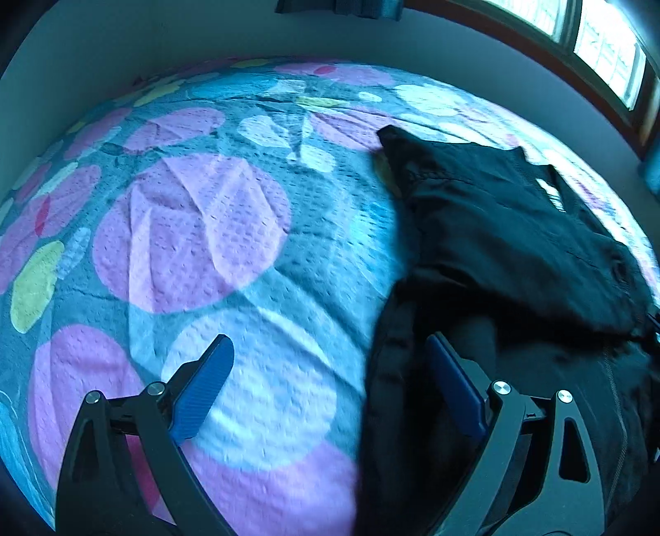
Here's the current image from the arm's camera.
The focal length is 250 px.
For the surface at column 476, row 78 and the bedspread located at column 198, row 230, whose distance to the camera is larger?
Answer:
The surface at column 476, row 78.
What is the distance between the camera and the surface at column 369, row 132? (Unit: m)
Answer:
Approximately 0.256 m.
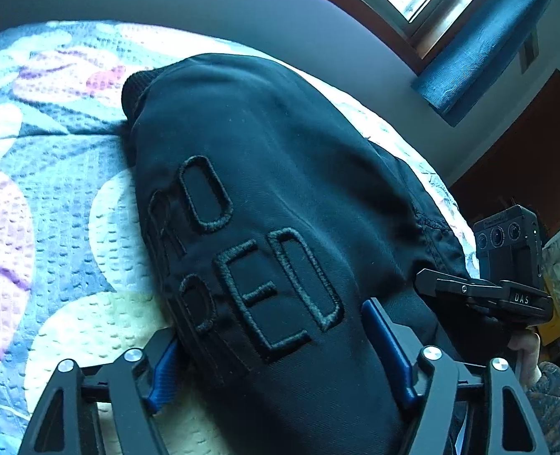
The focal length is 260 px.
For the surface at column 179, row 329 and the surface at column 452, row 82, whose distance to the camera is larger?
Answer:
The surface at column 452, row 82.
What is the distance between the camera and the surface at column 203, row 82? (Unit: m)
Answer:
Approximately 0.120 m.
